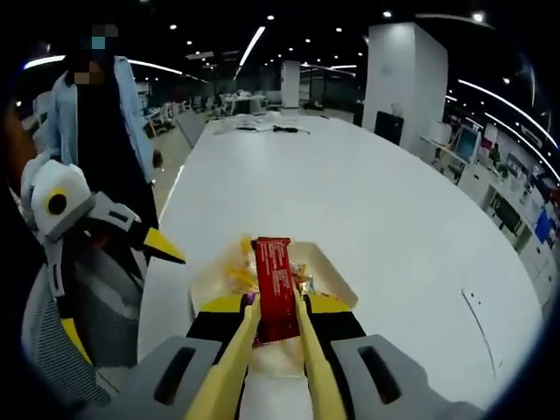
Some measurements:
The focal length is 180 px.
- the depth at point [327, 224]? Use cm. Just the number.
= 37.3
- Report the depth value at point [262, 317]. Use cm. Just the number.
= 11.9
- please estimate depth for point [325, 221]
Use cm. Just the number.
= 37.8
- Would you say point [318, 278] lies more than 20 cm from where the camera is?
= yes
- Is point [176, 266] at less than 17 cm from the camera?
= no
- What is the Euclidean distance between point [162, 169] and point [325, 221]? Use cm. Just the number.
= 321.4
